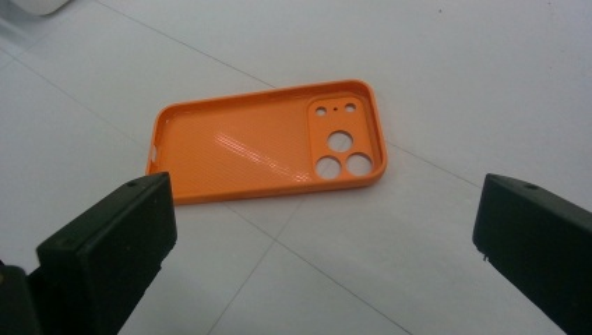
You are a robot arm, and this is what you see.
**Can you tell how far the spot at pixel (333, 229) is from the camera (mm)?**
approximately 179 millimeters

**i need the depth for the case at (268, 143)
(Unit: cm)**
approximately 20.7 centimeters

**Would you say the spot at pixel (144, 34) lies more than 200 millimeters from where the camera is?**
yes

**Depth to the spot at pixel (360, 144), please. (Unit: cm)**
approximately 19.8 centimeters

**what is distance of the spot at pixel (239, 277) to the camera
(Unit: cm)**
approximately 17.3 centimeters

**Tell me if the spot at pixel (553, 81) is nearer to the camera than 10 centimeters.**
no

